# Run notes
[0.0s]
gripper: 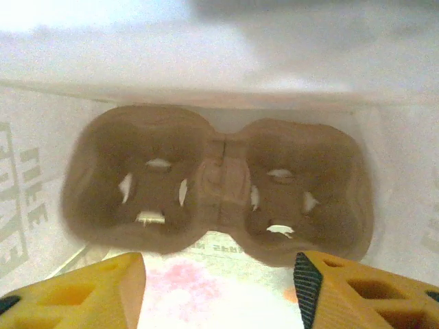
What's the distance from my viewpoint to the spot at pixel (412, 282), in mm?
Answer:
67 mm, roughly.
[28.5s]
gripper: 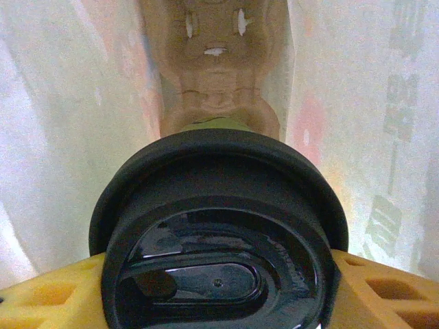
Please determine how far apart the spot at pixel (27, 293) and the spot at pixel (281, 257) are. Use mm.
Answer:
Best guess: 67 mm.
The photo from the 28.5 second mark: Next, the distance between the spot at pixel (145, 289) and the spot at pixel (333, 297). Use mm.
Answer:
Around 57 mm.
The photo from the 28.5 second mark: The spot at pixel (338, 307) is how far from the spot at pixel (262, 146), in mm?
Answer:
52 mm
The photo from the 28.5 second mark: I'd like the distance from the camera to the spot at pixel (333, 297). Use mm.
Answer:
81 mm, roughly.
